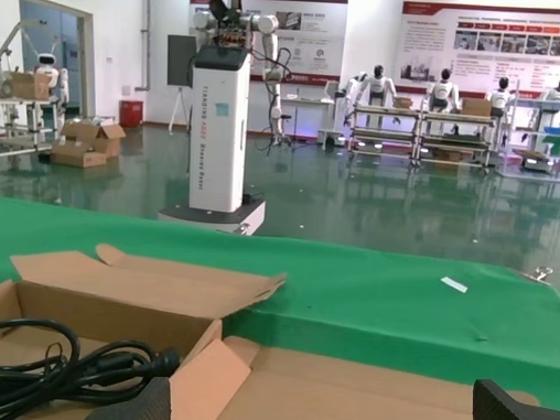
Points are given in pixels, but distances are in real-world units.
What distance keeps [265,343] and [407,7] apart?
6.489 metres

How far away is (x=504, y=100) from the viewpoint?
210.65 inches

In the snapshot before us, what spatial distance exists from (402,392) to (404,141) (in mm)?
5798

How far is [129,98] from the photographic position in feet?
22.460

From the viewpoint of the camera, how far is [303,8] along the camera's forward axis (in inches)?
242.29

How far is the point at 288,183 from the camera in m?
4.448

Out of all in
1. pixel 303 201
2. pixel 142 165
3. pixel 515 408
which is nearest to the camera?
pixel 515 408

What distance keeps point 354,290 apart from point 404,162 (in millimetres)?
5437

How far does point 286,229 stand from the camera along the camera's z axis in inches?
124.89

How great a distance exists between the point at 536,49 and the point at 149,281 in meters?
6.726

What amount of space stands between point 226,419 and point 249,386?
0.053 m

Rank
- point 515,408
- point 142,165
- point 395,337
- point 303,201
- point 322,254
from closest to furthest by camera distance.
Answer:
point 515,408 → point 395,337 → point 322,254 → point 303,201 → point 142,165

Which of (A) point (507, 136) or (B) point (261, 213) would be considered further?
(A) point (507, 136)

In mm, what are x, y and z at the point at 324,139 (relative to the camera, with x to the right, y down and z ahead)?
(655, -1033, 6332)

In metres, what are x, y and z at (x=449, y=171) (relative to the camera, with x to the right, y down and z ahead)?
(2.191, -0.499, 5.540)

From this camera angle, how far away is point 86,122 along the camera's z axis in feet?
16.163

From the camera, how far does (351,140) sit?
5.929 m

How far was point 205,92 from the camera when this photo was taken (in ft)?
8.052

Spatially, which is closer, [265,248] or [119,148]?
[265,248]

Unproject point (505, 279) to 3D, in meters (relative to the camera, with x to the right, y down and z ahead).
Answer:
(0.359, 0.111, 0.678)

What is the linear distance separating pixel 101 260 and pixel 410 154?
5696mm

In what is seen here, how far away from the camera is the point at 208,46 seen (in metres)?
2.535

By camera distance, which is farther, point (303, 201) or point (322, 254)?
point (303, 201)
